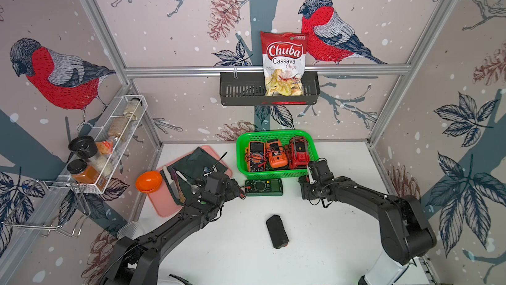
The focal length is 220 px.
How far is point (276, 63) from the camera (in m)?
0.839
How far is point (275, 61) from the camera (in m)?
0.839
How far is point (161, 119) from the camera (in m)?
1.174
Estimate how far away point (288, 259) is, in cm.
84.7
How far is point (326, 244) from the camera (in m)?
0.875
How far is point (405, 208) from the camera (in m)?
0.528
